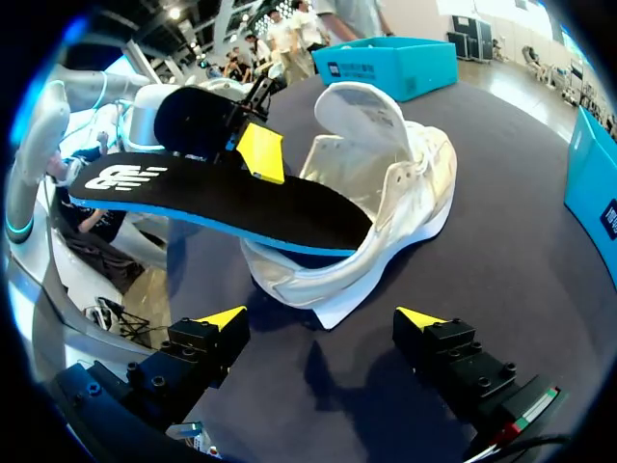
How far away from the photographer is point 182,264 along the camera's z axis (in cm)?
31.9

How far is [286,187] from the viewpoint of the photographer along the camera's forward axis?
122mm

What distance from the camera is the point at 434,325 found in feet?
0.255

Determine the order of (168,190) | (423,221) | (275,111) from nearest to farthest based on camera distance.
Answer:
(168,190) < (423,221) < (275,111)

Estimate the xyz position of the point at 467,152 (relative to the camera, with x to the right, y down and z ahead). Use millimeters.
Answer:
(238, -138, 249)

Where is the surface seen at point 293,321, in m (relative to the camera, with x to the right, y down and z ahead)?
(-0.031, 0.093, 0.208)

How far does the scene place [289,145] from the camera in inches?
15.77

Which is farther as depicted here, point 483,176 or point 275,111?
point 275,111

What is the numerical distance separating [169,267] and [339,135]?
0.404 metres

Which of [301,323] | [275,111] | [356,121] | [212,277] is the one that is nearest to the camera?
[356,121]

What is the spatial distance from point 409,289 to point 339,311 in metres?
0.074

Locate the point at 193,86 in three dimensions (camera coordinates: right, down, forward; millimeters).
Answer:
(-118, -138, 119)

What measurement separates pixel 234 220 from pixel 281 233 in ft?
0.078

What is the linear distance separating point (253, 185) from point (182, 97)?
127 millimetres

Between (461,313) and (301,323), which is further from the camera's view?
(301,323)

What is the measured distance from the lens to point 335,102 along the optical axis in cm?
12.7

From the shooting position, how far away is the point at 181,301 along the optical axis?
274mm

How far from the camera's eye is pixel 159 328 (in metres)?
1.249

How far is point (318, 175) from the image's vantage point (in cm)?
17.7

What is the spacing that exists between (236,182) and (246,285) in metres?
0.184

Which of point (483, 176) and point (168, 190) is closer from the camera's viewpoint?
point (168, 190)

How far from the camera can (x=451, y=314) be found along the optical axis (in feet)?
0.523

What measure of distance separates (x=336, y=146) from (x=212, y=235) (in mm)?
276
